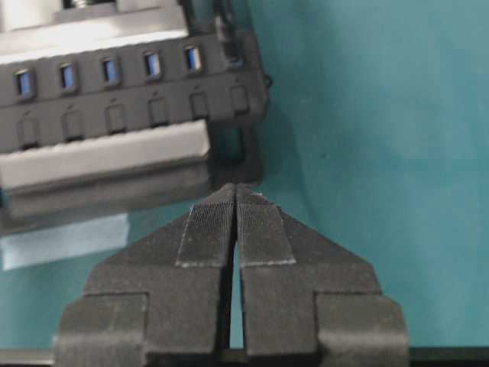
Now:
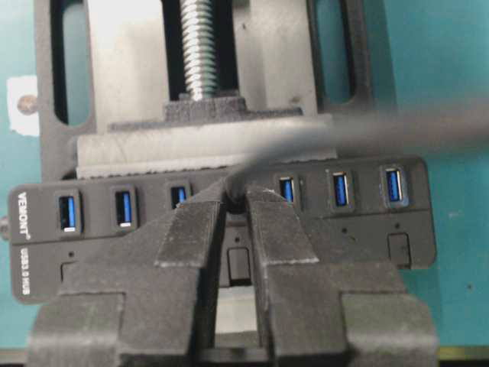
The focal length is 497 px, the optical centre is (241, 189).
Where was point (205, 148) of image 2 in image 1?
[85, 37]
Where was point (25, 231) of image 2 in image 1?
out of view
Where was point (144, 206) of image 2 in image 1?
[39, 81]
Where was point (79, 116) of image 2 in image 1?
out of view
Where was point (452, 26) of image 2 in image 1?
out of view
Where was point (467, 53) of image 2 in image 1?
out of view
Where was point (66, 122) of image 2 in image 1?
out of view
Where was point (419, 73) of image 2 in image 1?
[268, 1]
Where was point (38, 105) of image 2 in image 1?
out of view
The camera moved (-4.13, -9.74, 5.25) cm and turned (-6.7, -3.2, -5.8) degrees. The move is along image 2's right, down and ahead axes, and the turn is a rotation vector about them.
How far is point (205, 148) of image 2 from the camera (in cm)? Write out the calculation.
Same point in image 1: (85, 37)
Lens distortion: small
Without the rotation = (85, 37) rotated by (6.7, 3.2, 5.8) degrees = (128, -41)
Shift in y = -41 − 148 = -189 px
Pixels from centre = -41 − 189 = -230 px
Depth = (focal length × move down − pixels from centre × move ahead) / shift = (497 × (-9.74) − (-230) × 5.25) / (-189) = (-4840.78 − (-1207.5)) / (-189) = -3633.28 / (-189) = 19.2 cm
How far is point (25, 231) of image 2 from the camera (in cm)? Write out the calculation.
Same point in image 1: out of view, so can't triangulate
Depth ≈ 18.5 cm
